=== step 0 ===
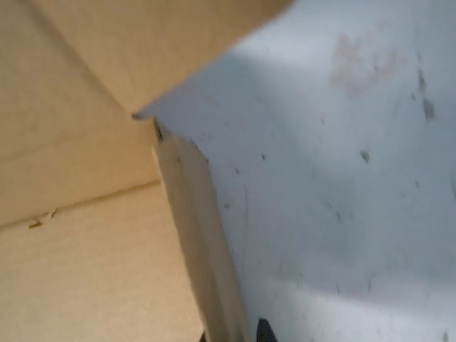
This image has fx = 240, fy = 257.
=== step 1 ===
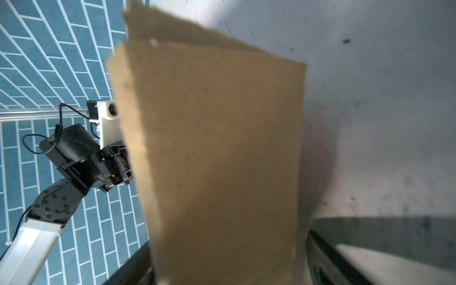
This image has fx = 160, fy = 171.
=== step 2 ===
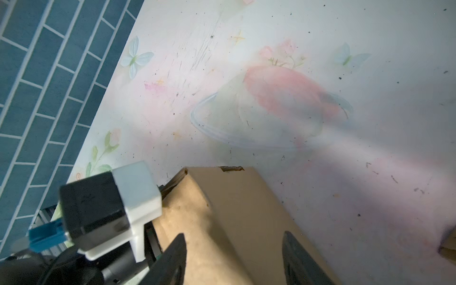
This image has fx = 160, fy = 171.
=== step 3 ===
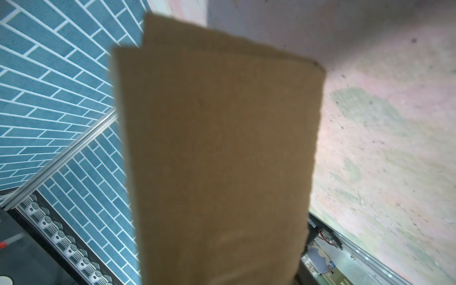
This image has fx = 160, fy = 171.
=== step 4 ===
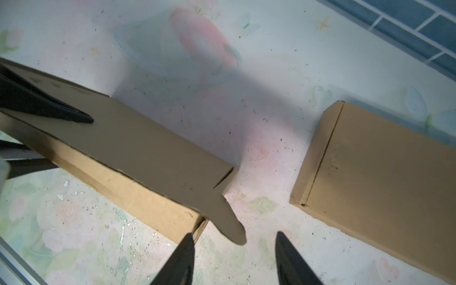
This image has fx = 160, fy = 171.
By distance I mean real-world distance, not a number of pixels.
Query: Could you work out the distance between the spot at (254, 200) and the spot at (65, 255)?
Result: 35.7 centimeters.
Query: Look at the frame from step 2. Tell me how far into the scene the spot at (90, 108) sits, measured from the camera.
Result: 48.8 centimeters.
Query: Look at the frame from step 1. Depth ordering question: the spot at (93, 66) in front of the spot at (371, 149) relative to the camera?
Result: No.
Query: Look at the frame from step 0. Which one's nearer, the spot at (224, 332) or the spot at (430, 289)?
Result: The spot at (224, 332).
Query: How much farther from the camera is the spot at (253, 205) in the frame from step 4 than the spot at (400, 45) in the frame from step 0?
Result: 17.6 centimeters.
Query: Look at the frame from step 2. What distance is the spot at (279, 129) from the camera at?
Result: 26.5 centimeters.
